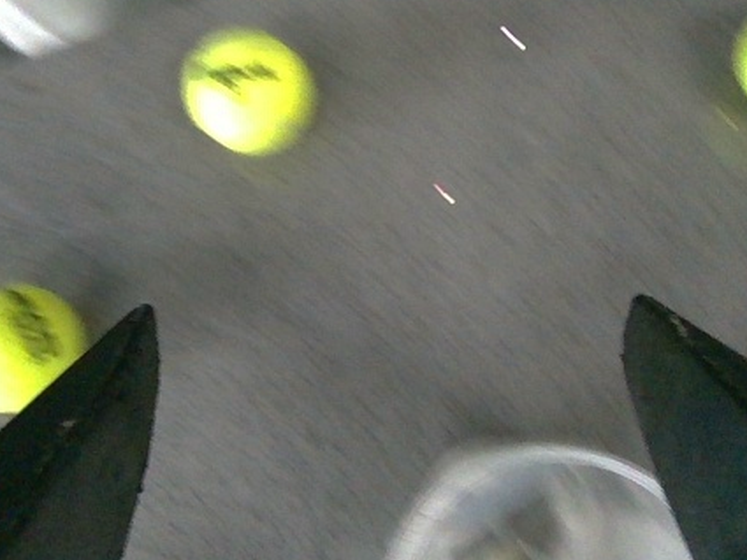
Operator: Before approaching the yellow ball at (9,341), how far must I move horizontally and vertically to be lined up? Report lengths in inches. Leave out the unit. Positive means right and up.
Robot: -6.3, -6.8
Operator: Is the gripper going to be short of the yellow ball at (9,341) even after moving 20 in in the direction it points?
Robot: no
